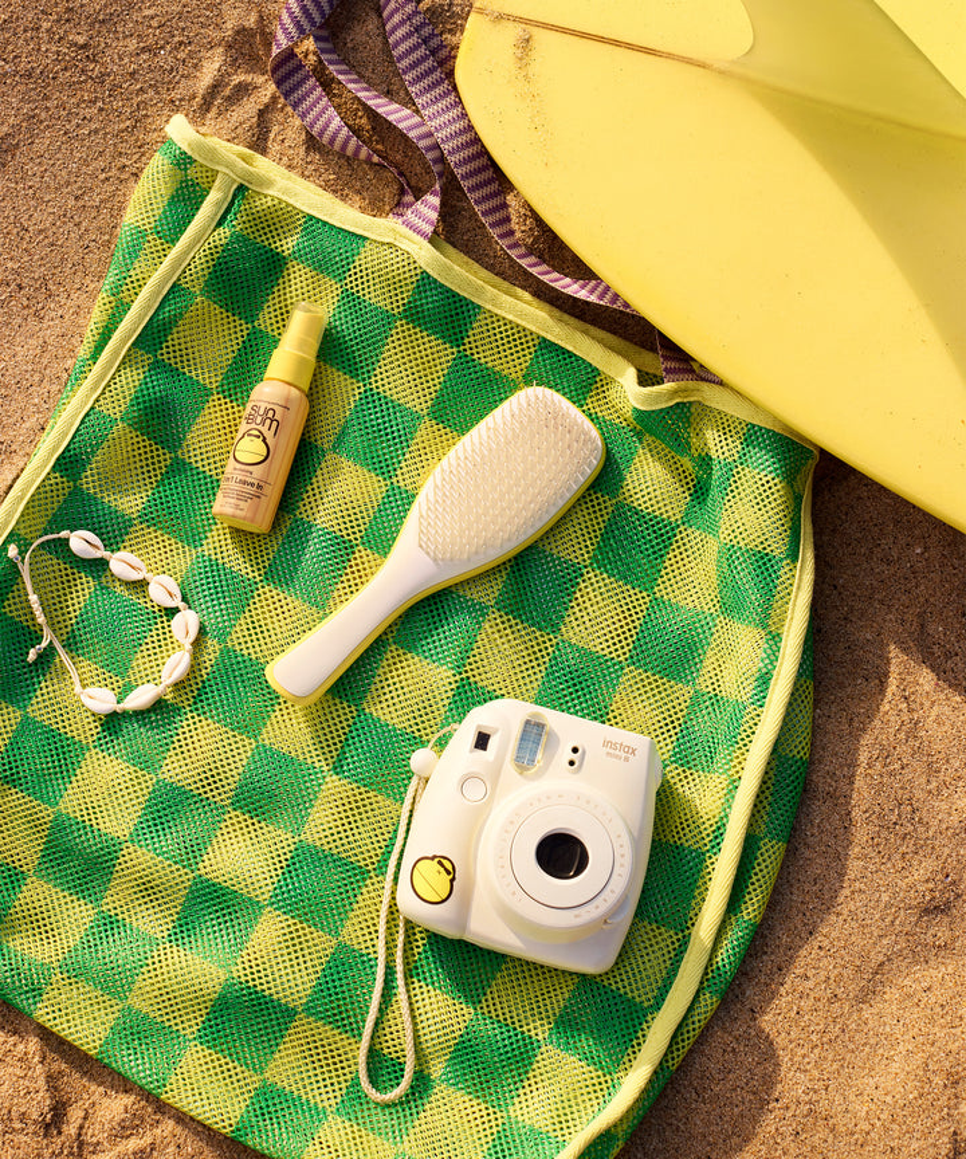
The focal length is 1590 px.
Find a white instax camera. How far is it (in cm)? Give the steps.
Pixel: (534, 835)
Edges: (478, 945), (593, 722)
Size in pixels = √((593 - 478)² + (945 - 722)²) = 251 px
Real size ≈ 12.4 cm
Distance from the camera = focal length · real size / size in pixels = 1590 · 12.4 / 251 = 78.5 cm
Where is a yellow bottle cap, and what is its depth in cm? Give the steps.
Pixel: (298, 346)
Edges: (286, 381), (313, 303)
Size in pixels = √((313 - 286)² + (381 - 303)²) = 83 px
Real size ≈ 4.3 cm
Distance from the camera = focal length · real size / size in pixels = 1590 · 4.3 / 83 = 82.4 cm
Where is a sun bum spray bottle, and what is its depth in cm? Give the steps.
Pixel: (271, 428)
Edges: (239, 525), (311, 305)
Size in pixels = √((311 - 239)² + (525 - 305)²) = 231 px
Real size ≈ 12.0 cm
Distance from the camera = focal length · real size / size in pixels = 1590 · 12.0 / 231 = 82.6 cm
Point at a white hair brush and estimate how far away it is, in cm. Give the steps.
Pixel: (459, 526)
Edges: (282, 692), (580, 413)
Size in pixels = √((580 - 282)² + (692 - 413)²) = 408 px
Real size ≈ 21.2 cm
Distance from the camera = focal length · real size / size in pixels = 1590 · 21.2 / 408 = 82.6 cm
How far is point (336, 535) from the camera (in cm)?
83.9
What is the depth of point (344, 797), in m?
0.824
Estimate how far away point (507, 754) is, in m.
0.792
